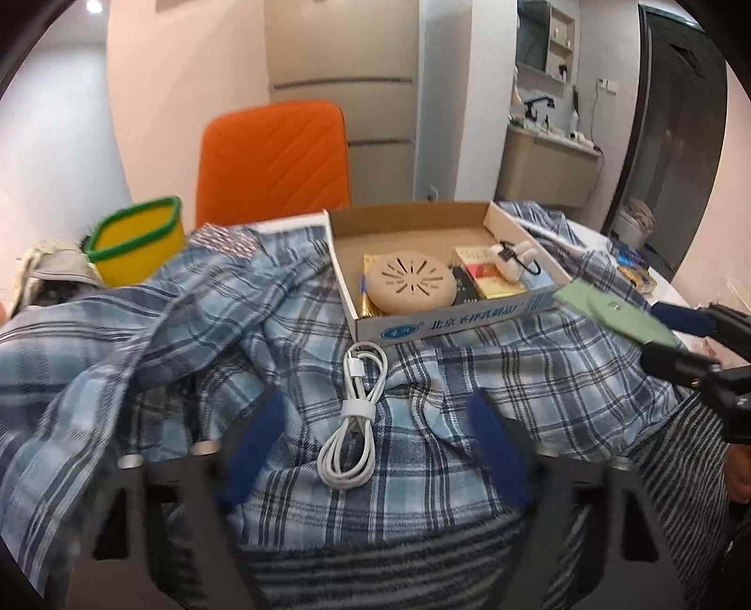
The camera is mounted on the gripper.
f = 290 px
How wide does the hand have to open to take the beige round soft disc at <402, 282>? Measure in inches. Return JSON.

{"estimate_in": 3.1}

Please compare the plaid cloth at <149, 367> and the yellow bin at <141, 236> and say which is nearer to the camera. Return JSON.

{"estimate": "plaid cloth"}

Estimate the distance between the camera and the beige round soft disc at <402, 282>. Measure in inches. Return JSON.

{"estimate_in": 9.7}

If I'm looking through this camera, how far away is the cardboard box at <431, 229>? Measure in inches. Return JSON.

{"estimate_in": 14.9}

